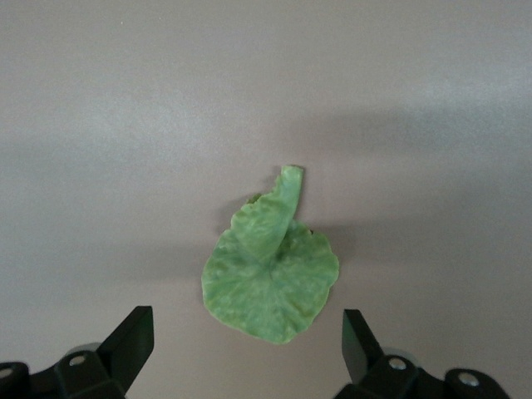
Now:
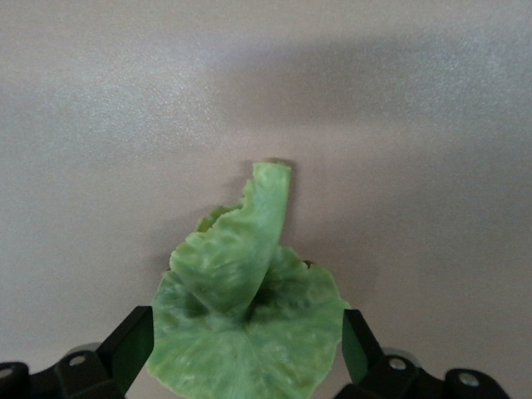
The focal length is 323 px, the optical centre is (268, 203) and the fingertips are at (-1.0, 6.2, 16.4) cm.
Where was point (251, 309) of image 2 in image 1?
[274, 261]
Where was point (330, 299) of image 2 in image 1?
[325, 254]
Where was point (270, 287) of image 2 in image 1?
[287, 246]
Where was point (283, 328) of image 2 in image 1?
[295, 277]
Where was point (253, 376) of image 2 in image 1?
[273, 309]
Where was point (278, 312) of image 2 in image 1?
[292, 265]
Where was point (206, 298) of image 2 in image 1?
[249, 249]
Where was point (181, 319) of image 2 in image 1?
[229, 266]
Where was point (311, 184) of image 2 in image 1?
[315, 180]
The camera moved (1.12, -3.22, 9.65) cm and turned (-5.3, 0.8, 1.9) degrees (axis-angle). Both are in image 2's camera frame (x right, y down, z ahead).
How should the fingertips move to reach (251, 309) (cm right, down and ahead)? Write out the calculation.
Match in image 1: (274, 261)
Lens distortion: small
Without the rotation = (274, 261) rotated by (5.3, -0.8, -1.9) degrees = (271, 230)
Disparity in y = 230 − 309 = -79 px
Pixels from centre = 230 − 203 = 27 px
Depth = (focal length × move down − pixels from centre × move ahead) ÷ disparity = (323 × (-3.22) − 27 × 9.65) ÷ (-79) = (-1040.06 − 260.55) ÷ (-79) = -1300.61 ÷ (-79) = 16.5 cm
Right of the camera = (x − centre x) × depth ÷ focal length = (251 − 268) × 16.5 ÷ 323 = -0.9 cm
Down from the camera = (y − centre y) × depth ÷ focal length = (309 − 203) × 16.5 ÷ 323 = 5.4 cm
From the fingertips = (right, down, depth) − fingertips = (-0.9, 5.4, 16.5) − (-1.0, 6.2, 16.4) = (0.1, -0.8, 0.1) cm
Between the fingers? yes
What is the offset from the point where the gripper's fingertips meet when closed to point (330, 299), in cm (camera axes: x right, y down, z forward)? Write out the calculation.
Match in image 1: (325, 254)
Lens distortion: small
Without the rotation = (325, 254) rotated by (5.3, -0.8, -1.9) degrees = (321, 222)
Disparity in y = 222 − 299 = -77 px
Pixels from centre = 222 − 203 = 19 px
Depth = (focal length × move down − pixels from centre × move ahead) ÷ disparity = (323 × (-3.22) − 19 × 9.65) ÷ (-77) = (-1040.06 − 183.35) ÷ (-77) = -1223.41 ÷ (-77) = 15.9 cm
Right of the camera = (x − centre x) × depth ÷ focal length = (330 − 268) × 15.9 ÷ 323 = 3.1 cm
Down from the camera = (y − centre y) × depth ÷ focal length = (299 − 203) × 15.9 ÷ 323 = 4.7 cm
From the fingertips = (right, down, depth) − fingertips = (3.1, 4.7, 15.9) − (-1.0, 6.2, 16.4) = (4.1, -1.5, -0.5) cm
Between the fingers? maybe
